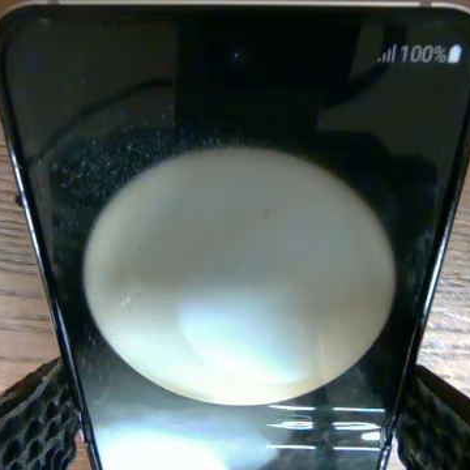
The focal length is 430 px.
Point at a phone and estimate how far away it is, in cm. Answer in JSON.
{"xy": [340, 84], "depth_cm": 6.2}
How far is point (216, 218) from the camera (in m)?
0.070
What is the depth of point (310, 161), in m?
0.067
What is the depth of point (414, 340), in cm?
8.1
